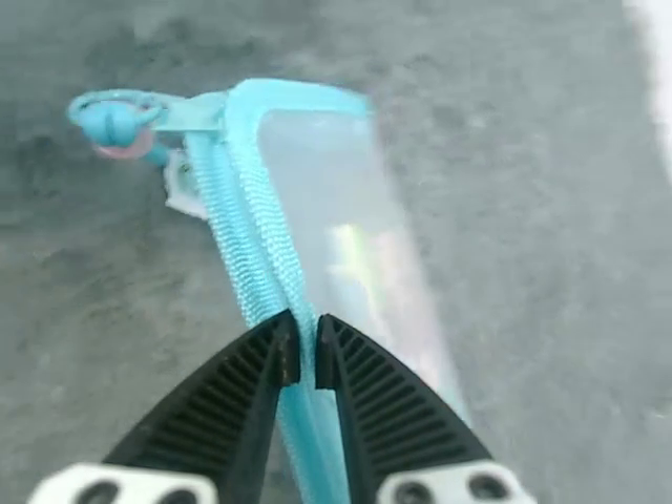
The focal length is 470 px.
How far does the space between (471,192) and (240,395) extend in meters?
0.211

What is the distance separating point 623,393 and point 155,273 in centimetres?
31.8

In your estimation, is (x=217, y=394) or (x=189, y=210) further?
(x=189, y=210)

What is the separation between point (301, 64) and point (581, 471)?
294mm

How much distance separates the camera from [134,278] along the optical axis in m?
0.181

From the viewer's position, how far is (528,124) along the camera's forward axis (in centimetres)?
30.5

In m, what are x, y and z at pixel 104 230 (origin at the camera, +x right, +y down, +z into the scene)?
(-0.090, -0.008, 0.177)

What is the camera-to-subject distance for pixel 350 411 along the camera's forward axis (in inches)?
3.79

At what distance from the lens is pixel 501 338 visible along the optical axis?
0.905 ft

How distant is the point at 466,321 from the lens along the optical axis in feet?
0.863

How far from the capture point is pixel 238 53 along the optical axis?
0.680 ft

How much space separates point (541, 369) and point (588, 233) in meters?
0.104

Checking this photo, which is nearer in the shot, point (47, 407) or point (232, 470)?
point (232, 470)

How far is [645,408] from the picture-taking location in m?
0.343

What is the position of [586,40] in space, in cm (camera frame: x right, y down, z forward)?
(17.3, -15.3, 34.3)

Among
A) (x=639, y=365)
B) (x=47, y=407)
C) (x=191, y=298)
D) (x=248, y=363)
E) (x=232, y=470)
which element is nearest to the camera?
(x=232, y=470)

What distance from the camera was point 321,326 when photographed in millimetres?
129
